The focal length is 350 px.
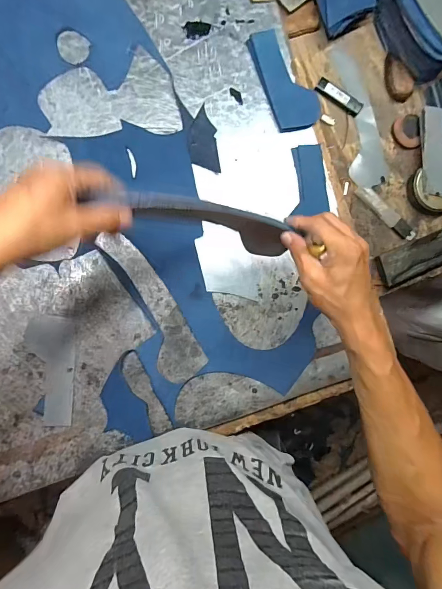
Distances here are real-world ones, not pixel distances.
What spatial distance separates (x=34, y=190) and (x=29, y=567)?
33.9 cm

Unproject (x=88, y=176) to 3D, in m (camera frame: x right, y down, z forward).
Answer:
(-0.110, -0.098, 0.290)

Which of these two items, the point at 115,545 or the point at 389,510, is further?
the point at 389,510

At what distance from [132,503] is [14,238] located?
0.836 feet

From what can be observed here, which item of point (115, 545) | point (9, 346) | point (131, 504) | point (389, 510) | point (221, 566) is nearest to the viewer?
point (221, 566)

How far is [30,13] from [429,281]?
978mm

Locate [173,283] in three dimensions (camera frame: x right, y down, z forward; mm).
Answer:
(-66, -16, 488)

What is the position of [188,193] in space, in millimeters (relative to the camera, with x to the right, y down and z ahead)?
(-46, -142, 490)

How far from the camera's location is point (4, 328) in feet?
1.506

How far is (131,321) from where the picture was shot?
0.478 m

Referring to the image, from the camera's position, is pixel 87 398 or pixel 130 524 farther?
pixel 87 398

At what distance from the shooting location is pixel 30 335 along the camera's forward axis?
46.3 centimetres

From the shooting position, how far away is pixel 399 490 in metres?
0.350

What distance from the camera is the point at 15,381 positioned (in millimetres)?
456

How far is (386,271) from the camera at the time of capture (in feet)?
1.767

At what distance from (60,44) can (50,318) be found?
36.9 centimetres

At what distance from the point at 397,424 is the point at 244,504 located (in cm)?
17.3

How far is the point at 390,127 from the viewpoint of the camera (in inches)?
21.98

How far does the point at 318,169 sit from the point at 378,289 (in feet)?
0.685

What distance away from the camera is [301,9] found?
0.526 m

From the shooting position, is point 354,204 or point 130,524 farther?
point 354,204

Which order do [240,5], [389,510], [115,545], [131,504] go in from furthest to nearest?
[240,5] > [389,510] > [131,504] > [115,545]

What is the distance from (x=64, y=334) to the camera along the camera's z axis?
0.468 metres
